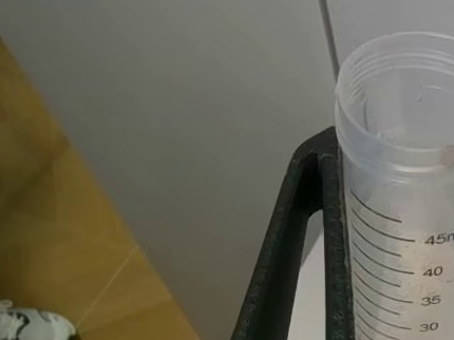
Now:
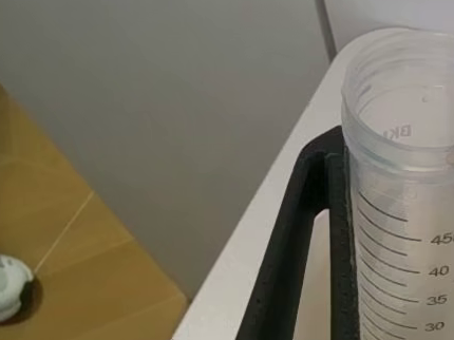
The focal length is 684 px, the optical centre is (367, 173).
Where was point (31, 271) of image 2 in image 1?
[74, 327]
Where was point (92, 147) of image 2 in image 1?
[151, 220]
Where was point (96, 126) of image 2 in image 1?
[160, 204]
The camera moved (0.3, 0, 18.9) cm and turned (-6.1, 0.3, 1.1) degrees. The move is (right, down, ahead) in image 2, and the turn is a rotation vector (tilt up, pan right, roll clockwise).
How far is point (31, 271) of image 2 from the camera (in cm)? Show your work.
Same point in image 1: (74, 327)
Lens distortion: small
Without the rotation = (74, 327) rotated by (6.1, -0.3, -1.1) degrees = (77, 258)
Shift in x = 77 - 31 = 46 px
Pixels from centre = 77 - 367 = -290 px
Depth = (focal length * move right - pixels from centre * move ahead) / shift = (684 * 0.3 - (-290) * 18.9) / 46 = (205.2 - (-5481)) / 46 = 5686.2 / 46 = 123.6 cm
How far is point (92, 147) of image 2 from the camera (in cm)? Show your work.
Same point in image 1: (151, 220)
Lens distortion: small
Without the rotation = (151, 220) rotated by (6.1, -0.3, -1.1) degrees = (148, 151)
Shift in x = 148 - 92 = 56 px
Pixels from centre = 148 - 367 = -219 px
Depth = (focal length * move right - pixels from centre * move ahead) / shift = (684 * 0.3 - (-219) * 18.9) / 56 = (205.2 - (-4139.1)) / 56 = 4344.3 / 56 = 77.6 cm
